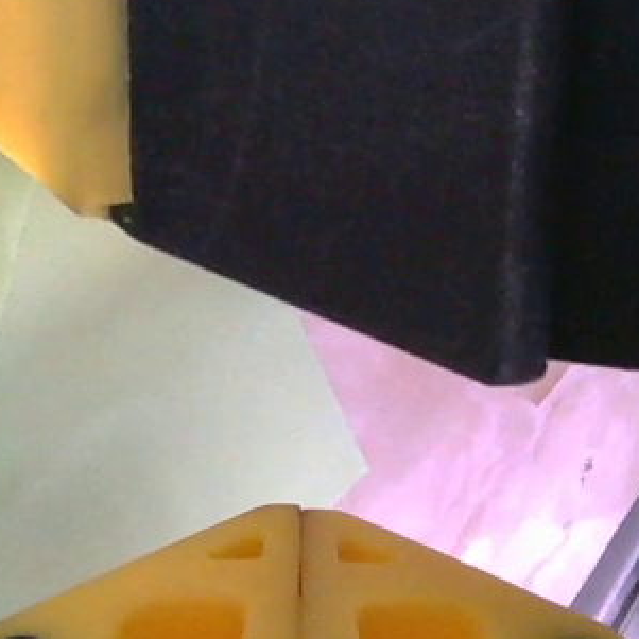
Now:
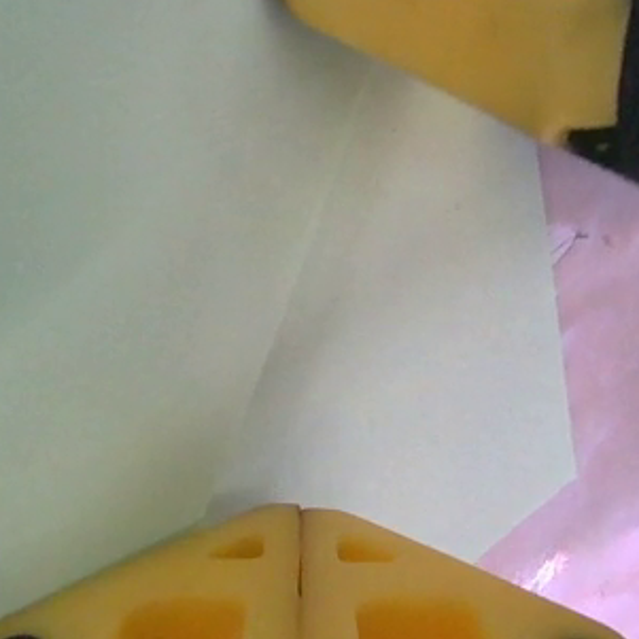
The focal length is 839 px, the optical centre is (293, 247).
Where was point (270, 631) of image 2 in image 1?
on the gripper
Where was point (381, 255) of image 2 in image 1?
[95, 292]
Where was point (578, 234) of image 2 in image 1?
hidden
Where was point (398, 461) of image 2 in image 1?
[138, 471]
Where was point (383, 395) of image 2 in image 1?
[114, 414]
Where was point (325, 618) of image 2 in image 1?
on the gripper
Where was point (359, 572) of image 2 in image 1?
on the gripper
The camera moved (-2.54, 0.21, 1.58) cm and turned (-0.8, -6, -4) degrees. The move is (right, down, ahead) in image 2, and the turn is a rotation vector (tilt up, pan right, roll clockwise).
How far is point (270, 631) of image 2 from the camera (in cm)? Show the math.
In image 1: it moves with the camera, so can't triangulate
Depth by eye ≈ 6.5 cm
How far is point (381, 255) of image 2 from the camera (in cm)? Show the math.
In image 1: (95, 292)
Lens distortion: small
With the camera's turn undone = (95, 292) rotated by (0.8, 6, 4) degrees = (184, 269)
Disparity in x = 184 - 381 = -197 px
Pixels from centre = 184 - 293 = -109 px
Depth = (focal length · move right - pixels from centre · move ahead) / disparity = (839 · (-2.54) - (-109) · 1.58) / (-197) = (-2131.06 - (-172.22)) / (-197) = -1958.84 / (-197) = 9.9 cm
